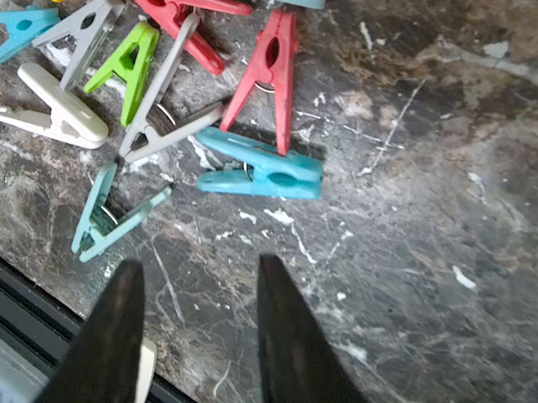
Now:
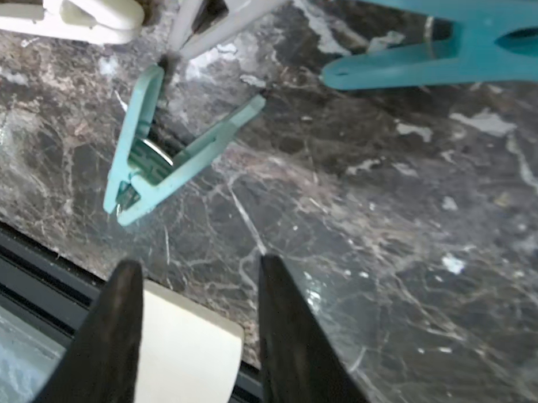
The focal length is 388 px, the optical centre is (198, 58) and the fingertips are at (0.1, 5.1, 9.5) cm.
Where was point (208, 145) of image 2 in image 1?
[138, 213]
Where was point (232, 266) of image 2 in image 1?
[151, 298]
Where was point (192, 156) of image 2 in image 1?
[128, 219]
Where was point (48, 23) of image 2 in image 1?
[52, 131]
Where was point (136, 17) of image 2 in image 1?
[104, 133]
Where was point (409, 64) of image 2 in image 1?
[234, 182]
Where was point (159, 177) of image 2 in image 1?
[108, 230]
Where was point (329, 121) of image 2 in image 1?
[206, 206]
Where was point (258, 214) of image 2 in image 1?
[167, 261]
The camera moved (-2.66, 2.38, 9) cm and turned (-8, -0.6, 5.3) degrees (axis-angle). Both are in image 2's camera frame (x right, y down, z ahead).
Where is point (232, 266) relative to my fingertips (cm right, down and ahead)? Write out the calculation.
In image 1: (151, 298)
Lens distortion: small
Corrected for the turn = (151, 298) rotated by (8, 0.6, -5.3) degrees = (177, 231)
Shift in x = 177 - 232 = -55 px
Pixels from centre = 177 - 198 = -21 px
Depth = (focal length * move right - pixels from centre * move ahead) / shift = (388 * (-2.66) - (-21) * 9) / (-55) = (-1032.08 - (-189)) / (-55) = -843.08 / (-55) = 15.3 cm
Right of the camera: about 1.4 cm
Down from the camera: about 7.7 cm
Offset = (right, down, depth) - fingertips = (1.4, 7.7, 15.3) - (0.1, 5.1, 9.5) = (1.3, 2.6, 5.8) cm
If I closed now, would that point be between the fingertips? no
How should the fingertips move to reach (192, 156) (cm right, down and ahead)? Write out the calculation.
In image 1: (128, 219)
Lens distortion: small
Corrected for the turn = (128, 219) rotated by (8, 0.6, -5.3) degrees = (147, 164)
Shift in x = 147 - 192 = -45 px
Pixels from centre = 147 - 198 = -51 px
Depth = (focal length * move right - pixels from centre * move ahead) / shift = (388 * (-2.66) - (-51) * 9) / (-45) = (-1032.08 - (-459)) / (-45) = -573.08 / (-45) = 12.7 cm
Right of the camera: about -0.2 cm
Down from the camera: about 3.0 cm
Offset = (right, down, depth) - fingertips = (-0.2, 3.0, 12.7) - (0.1, 5.1, 9.5) = (-0.3, -2.1, 3.2) cm
If I closed now, would that point be between the fingertips? no
